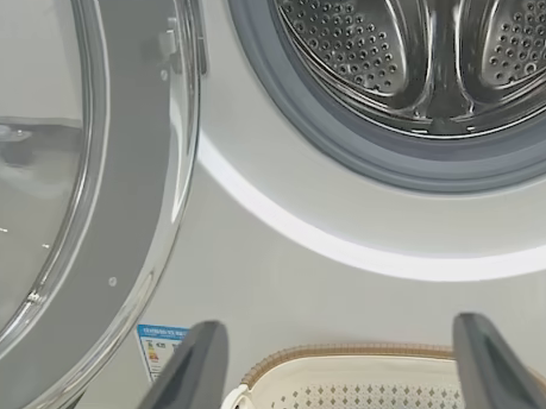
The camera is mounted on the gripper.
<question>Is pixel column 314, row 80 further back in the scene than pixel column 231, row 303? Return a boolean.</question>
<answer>false</answer>
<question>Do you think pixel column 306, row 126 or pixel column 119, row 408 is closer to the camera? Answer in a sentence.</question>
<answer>Comparing pixel column 306, row 126 with pixel column 119, row 408, the nearer to the camera is pixel column 306, row 126.</answer>
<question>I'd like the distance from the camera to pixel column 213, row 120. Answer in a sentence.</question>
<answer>Pixel column 213, row 120 appears at a camera distance of 491 millimetres.</answer>
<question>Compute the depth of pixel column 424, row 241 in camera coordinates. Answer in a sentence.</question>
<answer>The image puts pixel column 424, row 241 at a depth of 500 millimetres.</answer>
